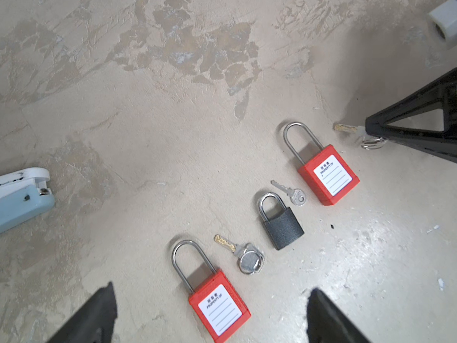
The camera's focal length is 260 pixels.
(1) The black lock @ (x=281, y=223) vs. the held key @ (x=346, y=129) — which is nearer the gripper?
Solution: black lock
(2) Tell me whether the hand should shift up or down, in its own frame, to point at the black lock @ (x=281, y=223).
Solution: down
